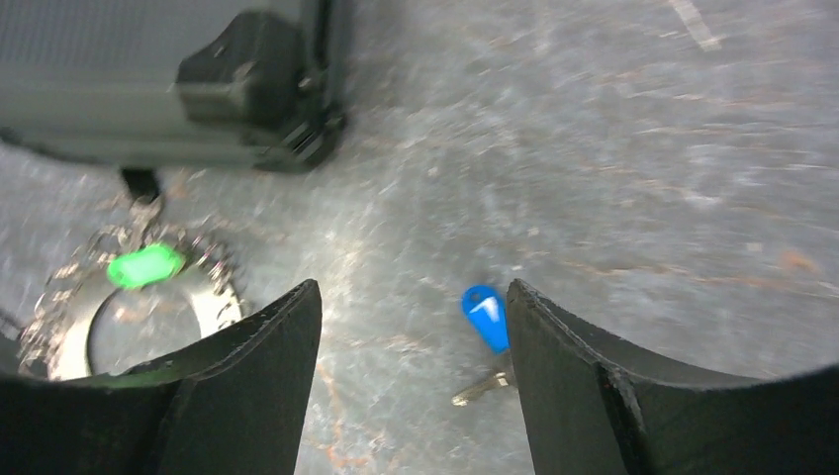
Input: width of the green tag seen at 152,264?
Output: Just about 2.2 cm.
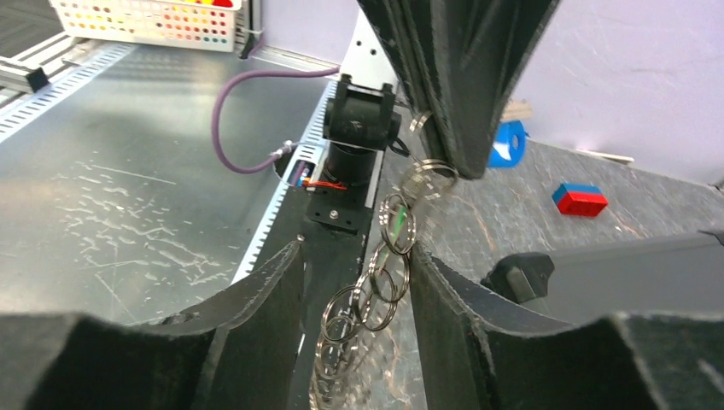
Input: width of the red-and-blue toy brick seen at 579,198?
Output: Just about 4.7 cm.
